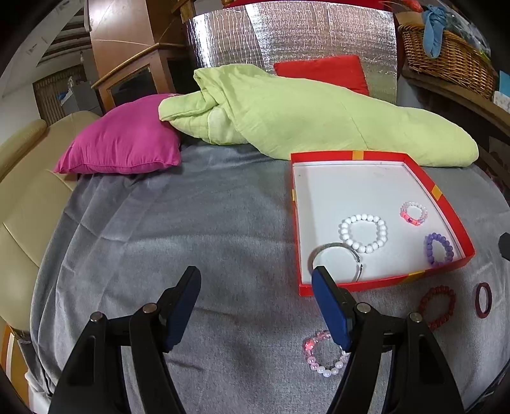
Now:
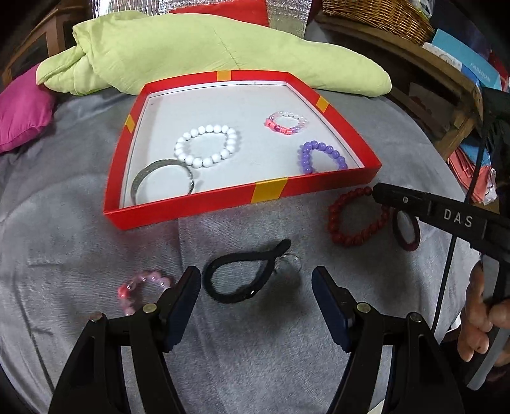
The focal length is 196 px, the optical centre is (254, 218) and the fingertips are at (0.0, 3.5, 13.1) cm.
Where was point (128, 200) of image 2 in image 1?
[306, 273]
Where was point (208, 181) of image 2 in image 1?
[369, 265]
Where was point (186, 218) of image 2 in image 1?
[356, 293]
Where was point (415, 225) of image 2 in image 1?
[489, 297]
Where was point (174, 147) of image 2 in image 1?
[338, 230]
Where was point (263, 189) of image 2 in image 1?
[410, 277]
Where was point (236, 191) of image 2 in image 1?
[395, 280]
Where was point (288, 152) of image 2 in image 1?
[418, 243]
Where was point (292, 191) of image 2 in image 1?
[422, 277]
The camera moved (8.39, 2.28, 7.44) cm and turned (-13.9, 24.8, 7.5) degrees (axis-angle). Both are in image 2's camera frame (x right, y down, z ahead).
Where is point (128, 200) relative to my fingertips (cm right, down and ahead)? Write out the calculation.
Same point in image 1: (306, 273)
Lens distortion: too large to triangulate
Depth ≈ 15.4 cm
Right of the camera ≈ -11.8 cm
Down from the camera ≈ -1.7 cm
Offset = (right, down, depth) - fingertips = (-11.8, -1.7, 15.4) - (0.0, 3.5, 13.1) = (-11.8, -5.2, 2.3) cm
Between the fingers? no
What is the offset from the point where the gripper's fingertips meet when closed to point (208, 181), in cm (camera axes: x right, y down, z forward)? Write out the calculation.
Same point in image 1: (369, 265)
Lens distortion: too large to triangulate
Depth ≈ 17.2 cm
Right of the camera ≈ -4.2 cm
Down from the camera ≈ -3.4 cm
Offset = (right, down, depth) - fingertips = (-4.2, -3.4, 17.2) - (0.0, 3.5, 13.1) = (-4.2, -6.9, 4.1) cm
Between the fingers? no
